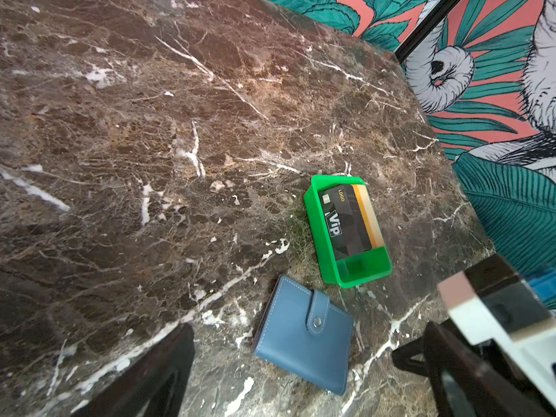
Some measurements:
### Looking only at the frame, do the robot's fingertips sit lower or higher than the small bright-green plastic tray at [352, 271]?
The robot's fingertips are lower in the frame.

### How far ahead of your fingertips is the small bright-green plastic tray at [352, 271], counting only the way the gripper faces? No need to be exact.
17 cm more.

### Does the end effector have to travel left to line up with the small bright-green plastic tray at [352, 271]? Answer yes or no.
No

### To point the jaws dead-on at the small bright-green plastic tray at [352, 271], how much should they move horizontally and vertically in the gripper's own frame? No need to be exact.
It's 7 cm right and 13 cm down in the gripper's frame.

